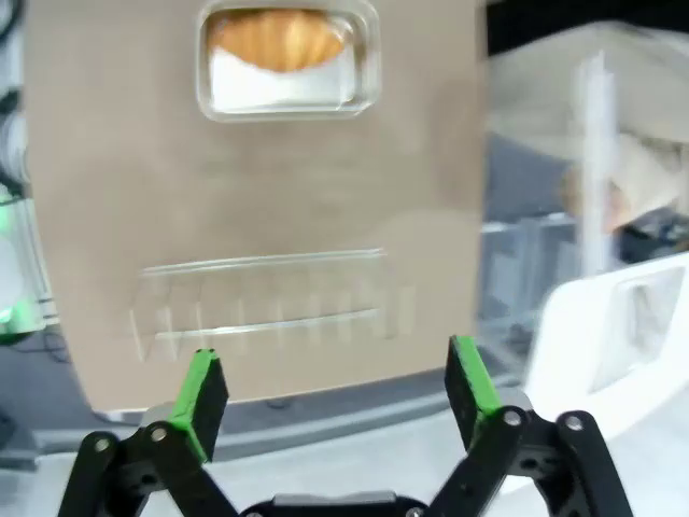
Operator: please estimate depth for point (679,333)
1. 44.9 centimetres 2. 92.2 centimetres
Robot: 2
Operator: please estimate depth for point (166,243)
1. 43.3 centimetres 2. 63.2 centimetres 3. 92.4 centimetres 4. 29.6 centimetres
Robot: 1
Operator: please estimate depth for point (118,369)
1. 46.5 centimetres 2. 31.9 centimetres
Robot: 1
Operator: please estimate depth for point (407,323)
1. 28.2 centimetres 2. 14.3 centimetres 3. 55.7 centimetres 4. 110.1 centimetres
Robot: 3
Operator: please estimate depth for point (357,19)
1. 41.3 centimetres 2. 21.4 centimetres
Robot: 1
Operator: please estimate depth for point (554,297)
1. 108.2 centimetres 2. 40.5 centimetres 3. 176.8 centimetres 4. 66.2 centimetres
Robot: 4
